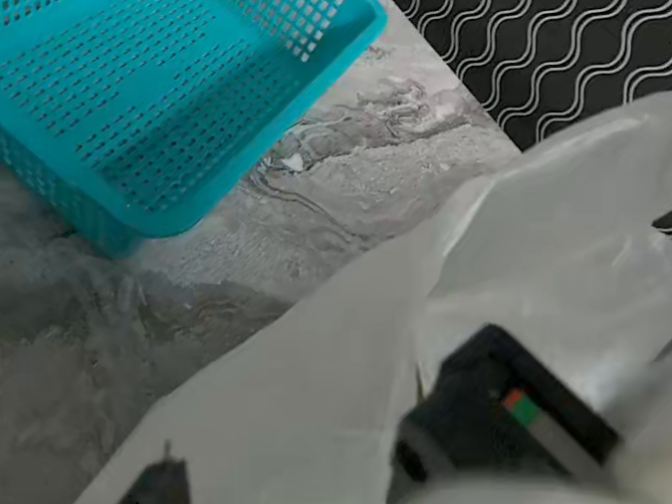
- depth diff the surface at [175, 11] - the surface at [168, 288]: 5.4 in.
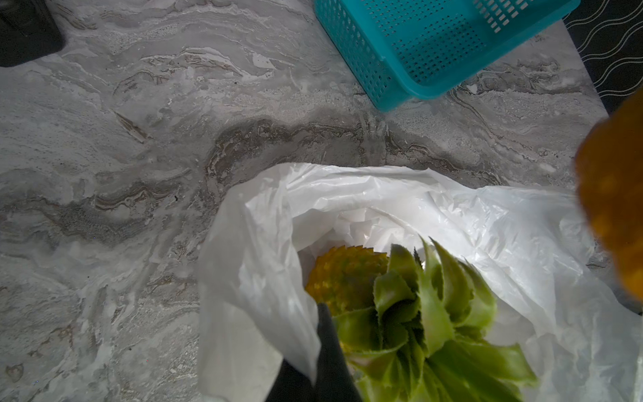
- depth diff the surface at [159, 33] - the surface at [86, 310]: 2.3 in.
